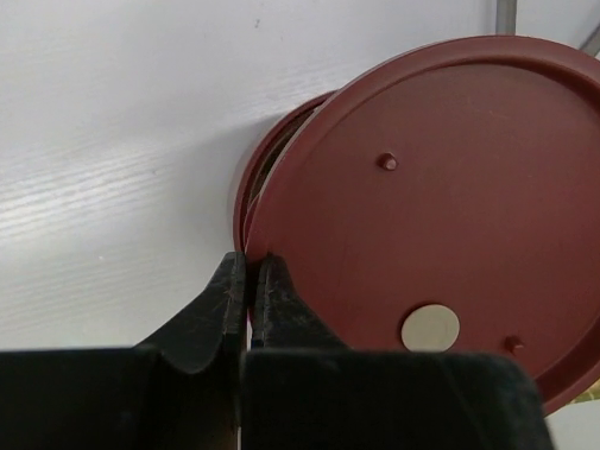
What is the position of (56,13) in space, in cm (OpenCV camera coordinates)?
(-15.2, -13.2, 27.6)

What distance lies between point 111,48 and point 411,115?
227 millimetres

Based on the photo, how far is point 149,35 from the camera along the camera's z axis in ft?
0.953

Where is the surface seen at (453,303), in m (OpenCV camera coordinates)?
(0.054, 0.028, 0.168)

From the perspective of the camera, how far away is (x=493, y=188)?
0.505 ft

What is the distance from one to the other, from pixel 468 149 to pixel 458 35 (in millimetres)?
232

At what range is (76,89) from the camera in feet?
0.936

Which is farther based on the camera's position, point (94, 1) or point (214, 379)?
point (94, 1)

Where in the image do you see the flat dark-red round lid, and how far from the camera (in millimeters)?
[462, 204], 154 millimeters

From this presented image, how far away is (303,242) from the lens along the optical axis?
0.149m

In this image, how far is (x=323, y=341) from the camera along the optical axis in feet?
0.265

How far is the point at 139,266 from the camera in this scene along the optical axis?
312 mm

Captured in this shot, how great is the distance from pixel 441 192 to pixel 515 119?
0.102 feet

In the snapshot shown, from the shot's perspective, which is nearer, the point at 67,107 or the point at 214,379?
the point at 214,379

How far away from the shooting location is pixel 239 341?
0.081m

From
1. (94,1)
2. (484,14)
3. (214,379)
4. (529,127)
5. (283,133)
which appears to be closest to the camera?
(214,379)

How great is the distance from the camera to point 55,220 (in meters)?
0.294

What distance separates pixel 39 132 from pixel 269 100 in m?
0.150
